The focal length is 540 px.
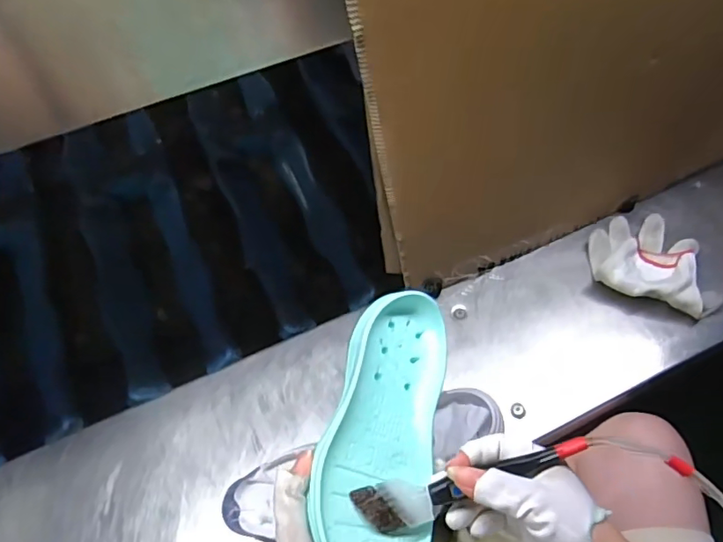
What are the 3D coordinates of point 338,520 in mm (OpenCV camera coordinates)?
(-14, 169, 352)

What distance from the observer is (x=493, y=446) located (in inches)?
14.28

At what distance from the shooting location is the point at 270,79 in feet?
3.139

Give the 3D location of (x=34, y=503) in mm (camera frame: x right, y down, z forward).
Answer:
(-320, 237, 573)

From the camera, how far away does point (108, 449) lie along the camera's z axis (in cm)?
58.8

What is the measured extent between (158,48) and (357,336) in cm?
21.9

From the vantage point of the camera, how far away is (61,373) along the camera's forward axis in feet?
2.360

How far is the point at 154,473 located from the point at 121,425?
0.229 feet

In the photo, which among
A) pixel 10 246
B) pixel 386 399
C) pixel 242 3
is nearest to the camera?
pixel 242 3

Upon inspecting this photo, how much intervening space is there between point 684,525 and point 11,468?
26.62 inches

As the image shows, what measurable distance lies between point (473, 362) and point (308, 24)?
1.219ft

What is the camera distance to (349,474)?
371 millimetres

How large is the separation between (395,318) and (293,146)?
1.668 ft

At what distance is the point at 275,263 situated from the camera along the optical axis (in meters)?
0.766

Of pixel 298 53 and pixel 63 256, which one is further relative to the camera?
pixel 63 256

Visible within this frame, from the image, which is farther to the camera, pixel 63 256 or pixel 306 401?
pixel 63 256

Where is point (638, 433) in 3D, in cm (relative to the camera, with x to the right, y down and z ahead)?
(29.4, 17.3, 51.9)

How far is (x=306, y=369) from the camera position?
1.996ft

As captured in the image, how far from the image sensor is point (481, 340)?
59.9 cm

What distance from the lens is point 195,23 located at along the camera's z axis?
34.7cm

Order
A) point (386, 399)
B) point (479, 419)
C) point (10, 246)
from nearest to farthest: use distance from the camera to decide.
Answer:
point (386, 399)
point (479, 419)
point (10, 246)

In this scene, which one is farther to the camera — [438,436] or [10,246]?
[10,246]

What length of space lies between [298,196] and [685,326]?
55.0 centimetres
